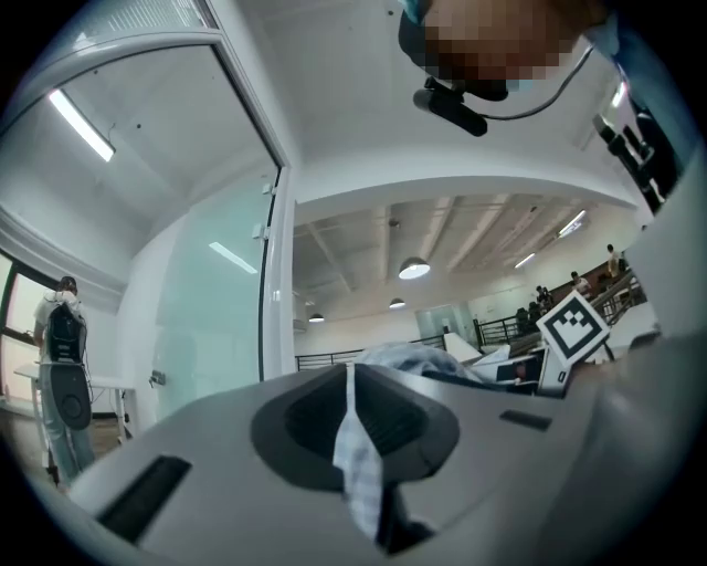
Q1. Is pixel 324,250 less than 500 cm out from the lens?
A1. Yes

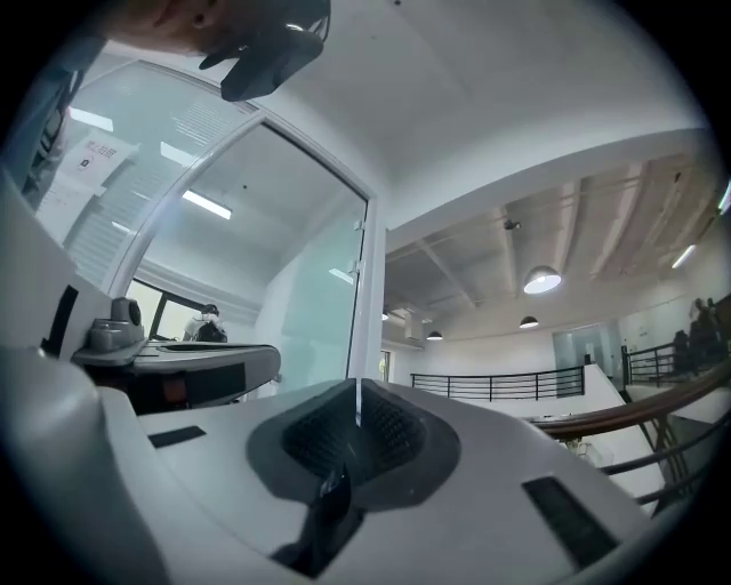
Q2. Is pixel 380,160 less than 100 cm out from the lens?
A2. No

